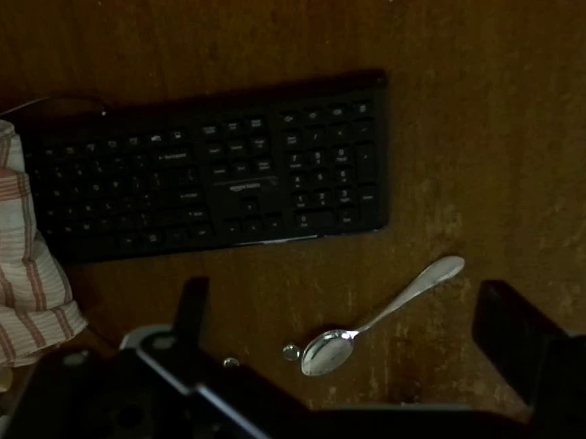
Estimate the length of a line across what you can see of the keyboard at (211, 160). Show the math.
Actual size ≈ 13.4 cm
Edges: (202, 98), (225, 246)
Size in the image = √((225 - 202)² + (246 - 98)²) = 150 px
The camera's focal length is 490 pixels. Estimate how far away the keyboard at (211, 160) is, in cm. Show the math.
Distance = focal length · actual size / size in the image = 490 · 13.4 / 150 = 43.8 cm
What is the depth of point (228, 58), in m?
0.396
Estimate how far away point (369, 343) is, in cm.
51.7
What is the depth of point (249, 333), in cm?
52.5
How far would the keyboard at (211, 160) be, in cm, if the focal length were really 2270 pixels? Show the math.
Distance = focal length · actual size / size in the image = 2270 · 13.4 / 150 = 202.8 cm
